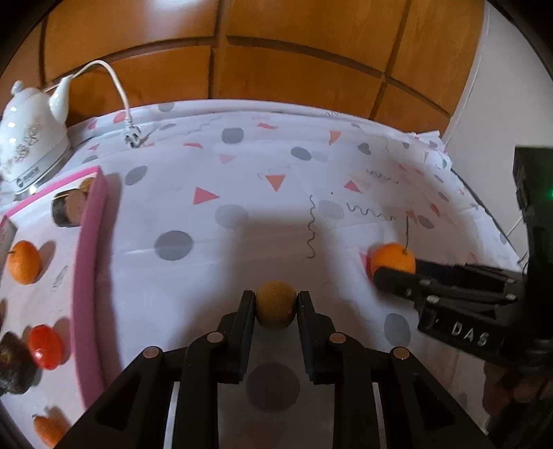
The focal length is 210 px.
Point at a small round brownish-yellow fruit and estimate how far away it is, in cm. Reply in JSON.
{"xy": [275, 305], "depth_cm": 10.5}
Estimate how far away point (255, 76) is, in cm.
31.7
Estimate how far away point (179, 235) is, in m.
0.159
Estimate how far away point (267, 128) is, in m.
0.273
